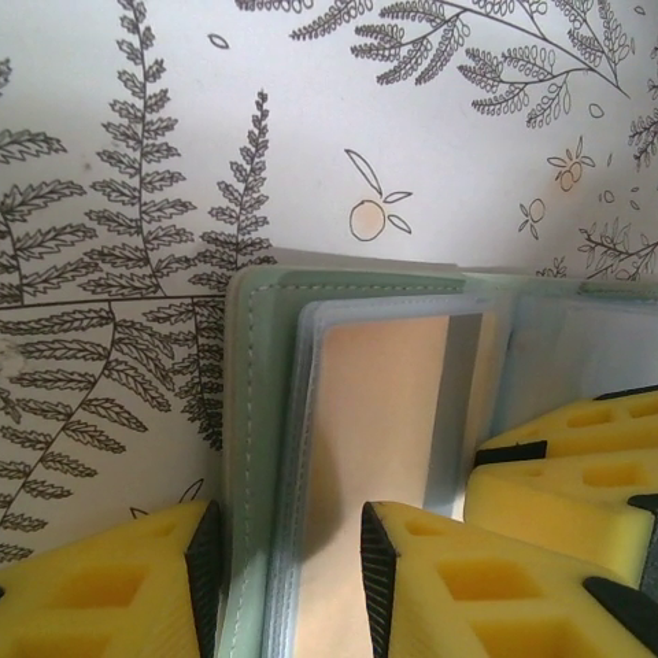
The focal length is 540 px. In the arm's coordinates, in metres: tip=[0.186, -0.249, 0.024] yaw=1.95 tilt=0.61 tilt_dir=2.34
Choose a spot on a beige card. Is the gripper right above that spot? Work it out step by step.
Beige card: at (380, 369)
Where the gripper would land: (288, 521)
Gap right in the picture ~ 0.021 m
Gap up in the picture ~ 0.024 m
Picture right, in the arm's axes = (cos(yaw), sin(yaw)) = (cos(1.95), sin(1.95)) = (-0.370, 0.929)
Picture up, in the arm's axes = (-sin(yaw), cos(yaw)) = (-0.929, -0.370)
Move = gap right * picture right + gap up * picture up = 0.021 * (-0.370, 0.929) + 0.024 * (-0.929, -0.370) = (-0.030, 0.011) m
New position = tip + move = (0.186, -0.249) + (-0.030, 0.011) = (0.156, -0.238) m
Distance to move = sqrt((-0.030)**2 + 0.011**2) = 0.032 m
Lined up (within 0.02 m)? 0.032 >= 0.02, so no
